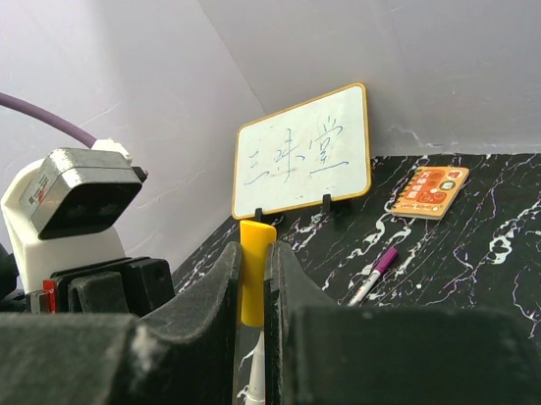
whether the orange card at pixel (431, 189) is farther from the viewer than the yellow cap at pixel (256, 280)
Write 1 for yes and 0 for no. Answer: 1
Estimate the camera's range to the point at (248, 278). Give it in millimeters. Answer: Roughly 148 mm
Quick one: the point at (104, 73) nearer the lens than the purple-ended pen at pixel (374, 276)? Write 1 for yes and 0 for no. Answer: 0
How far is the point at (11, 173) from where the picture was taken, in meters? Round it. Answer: Roughly 0.66 m
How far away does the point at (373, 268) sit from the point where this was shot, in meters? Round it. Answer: Roughly 0.50 m
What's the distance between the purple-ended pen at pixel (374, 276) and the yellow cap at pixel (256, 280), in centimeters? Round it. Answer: Roughly 37 cm
